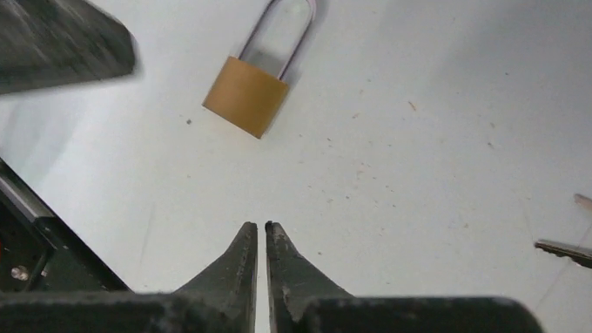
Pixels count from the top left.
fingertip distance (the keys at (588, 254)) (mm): 190
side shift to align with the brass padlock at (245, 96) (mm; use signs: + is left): 13
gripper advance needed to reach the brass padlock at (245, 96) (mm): 150
